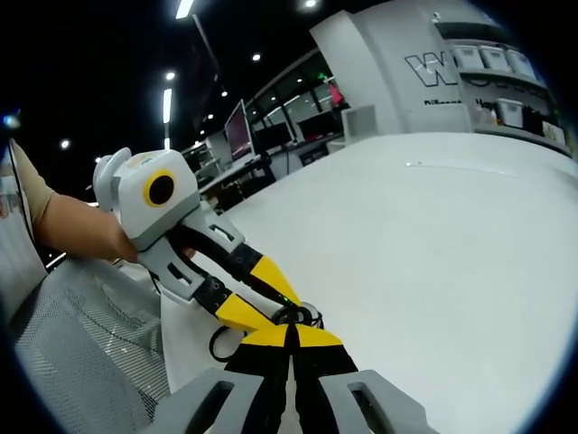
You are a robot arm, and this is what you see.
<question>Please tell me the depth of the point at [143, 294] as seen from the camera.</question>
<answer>26.1 cm</answer>
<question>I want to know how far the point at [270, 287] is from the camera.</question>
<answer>14.0 cm</answer>
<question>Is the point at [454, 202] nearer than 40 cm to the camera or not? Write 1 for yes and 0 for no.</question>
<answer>1</answer>
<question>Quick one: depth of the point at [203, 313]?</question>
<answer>20.3 cm</answer>
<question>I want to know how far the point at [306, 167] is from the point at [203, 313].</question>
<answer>66.1 cm</answer>
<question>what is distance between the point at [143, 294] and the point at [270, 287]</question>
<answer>29.7 cm</answer>
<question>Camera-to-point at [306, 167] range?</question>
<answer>73.6 cm</answer>
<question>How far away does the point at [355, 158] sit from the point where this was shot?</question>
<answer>59.9 cm</answer>
